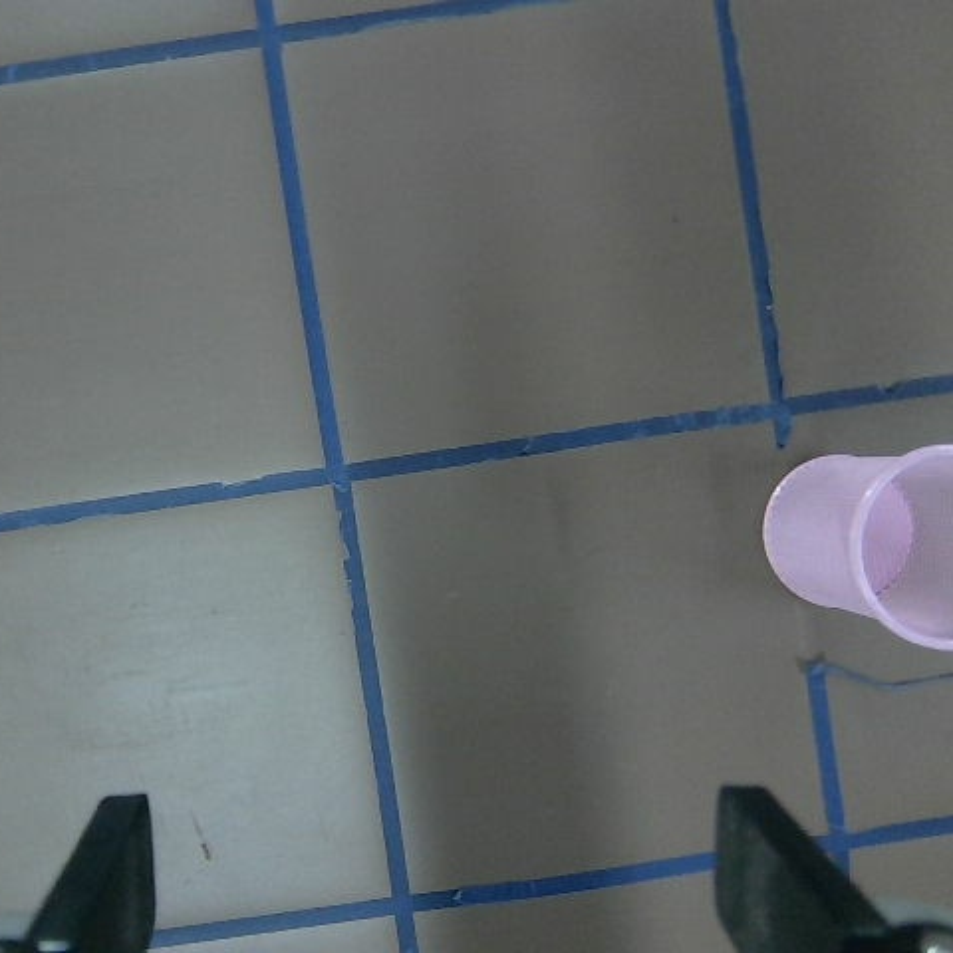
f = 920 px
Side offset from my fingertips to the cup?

26.3 cm to the right

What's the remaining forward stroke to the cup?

32.5 cm

